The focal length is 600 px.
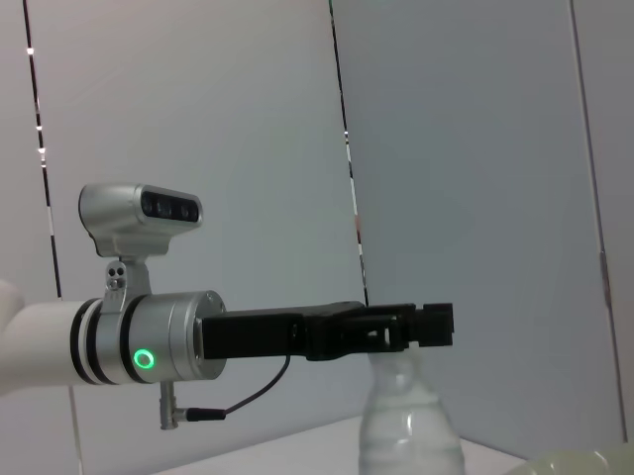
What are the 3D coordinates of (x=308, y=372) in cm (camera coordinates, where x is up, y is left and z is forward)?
(-18.5, 2.1, 82.8)

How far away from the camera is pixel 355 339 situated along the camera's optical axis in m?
0.340

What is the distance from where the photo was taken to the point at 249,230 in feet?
2.627

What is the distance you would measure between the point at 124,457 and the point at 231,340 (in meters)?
0.469

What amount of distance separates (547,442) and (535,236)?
8.11 inches

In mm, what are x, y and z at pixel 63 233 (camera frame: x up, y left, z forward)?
(7, 303, 706)

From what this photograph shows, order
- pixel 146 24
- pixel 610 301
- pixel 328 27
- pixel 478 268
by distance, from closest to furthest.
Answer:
pixel 610 301 < pixel 478 268 < pixel 146 24 < pixel 328 27

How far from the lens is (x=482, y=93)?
616 mm

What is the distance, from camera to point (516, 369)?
62.2 centimetres

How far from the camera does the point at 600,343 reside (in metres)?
0.528

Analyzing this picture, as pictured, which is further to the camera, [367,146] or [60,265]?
[367,146]

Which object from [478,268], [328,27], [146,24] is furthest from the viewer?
[328,27]

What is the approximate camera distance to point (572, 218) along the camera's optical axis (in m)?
0.539

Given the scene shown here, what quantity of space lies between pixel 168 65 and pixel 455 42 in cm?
35.8

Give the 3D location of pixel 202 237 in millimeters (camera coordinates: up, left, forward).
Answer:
(1, 156, 774)

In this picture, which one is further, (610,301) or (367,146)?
(367,146)

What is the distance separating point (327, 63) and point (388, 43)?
133 millimetres

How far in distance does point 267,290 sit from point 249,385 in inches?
5.00

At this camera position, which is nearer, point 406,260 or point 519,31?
point 519,31

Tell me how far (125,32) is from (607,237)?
59.5 centimetres

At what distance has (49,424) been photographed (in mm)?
691

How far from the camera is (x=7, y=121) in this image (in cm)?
68.6

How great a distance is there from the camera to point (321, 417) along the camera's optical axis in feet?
2.729
